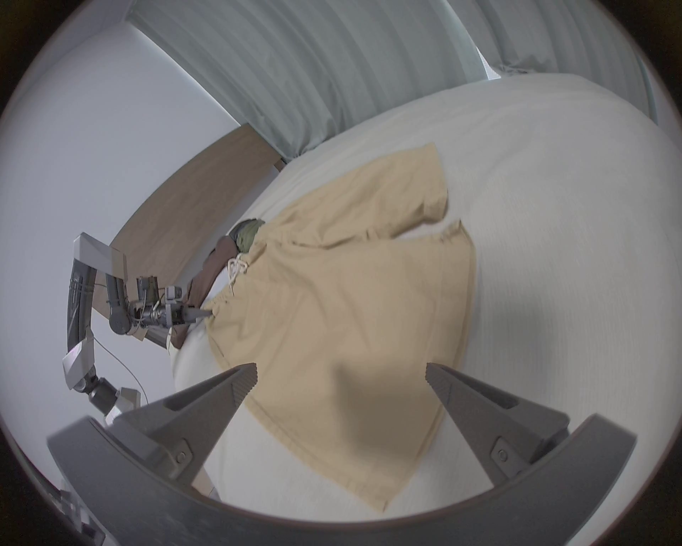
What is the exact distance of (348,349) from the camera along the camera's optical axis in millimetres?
158

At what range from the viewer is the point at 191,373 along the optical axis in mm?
315

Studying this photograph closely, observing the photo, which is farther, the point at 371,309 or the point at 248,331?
the point at 248,331

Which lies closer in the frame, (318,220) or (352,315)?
(352,315)

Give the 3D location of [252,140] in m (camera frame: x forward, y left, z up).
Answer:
(1.076, 0.633, 0.964)

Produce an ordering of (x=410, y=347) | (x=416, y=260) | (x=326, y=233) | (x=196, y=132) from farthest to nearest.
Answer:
1. (x=196, y=132)
2. (x=326, y=233)
3. (x=416, y=260)
4. (x=410, y=347)

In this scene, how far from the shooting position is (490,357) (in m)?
0.091

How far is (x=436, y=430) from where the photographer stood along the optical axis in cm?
8.5

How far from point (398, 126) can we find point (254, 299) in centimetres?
63.2

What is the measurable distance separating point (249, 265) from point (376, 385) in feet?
1.181

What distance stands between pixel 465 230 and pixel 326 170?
1.705 feet

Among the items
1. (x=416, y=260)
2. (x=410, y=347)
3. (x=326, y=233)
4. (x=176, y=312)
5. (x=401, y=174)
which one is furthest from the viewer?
(x=176, y=312)

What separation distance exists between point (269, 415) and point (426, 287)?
0.668 feet

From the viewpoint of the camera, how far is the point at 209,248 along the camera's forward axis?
2.922 ft

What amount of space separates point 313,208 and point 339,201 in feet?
0.329

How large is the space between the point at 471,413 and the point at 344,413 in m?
0.104

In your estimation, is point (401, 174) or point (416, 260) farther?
point (401, 174)

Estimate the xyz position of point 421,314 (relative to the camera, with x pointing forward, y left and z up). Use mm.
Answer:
(138, -64, -32)

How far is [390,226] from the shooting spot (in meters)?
0.200

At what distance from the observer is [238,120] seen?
1017 mm

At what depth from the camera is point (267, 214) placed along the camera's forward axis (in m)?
0.627

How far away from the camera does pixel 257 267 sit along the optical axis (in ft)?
1.154

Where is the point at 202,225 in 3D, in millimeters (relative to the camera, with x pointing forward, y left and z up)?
(855, 760, 266)
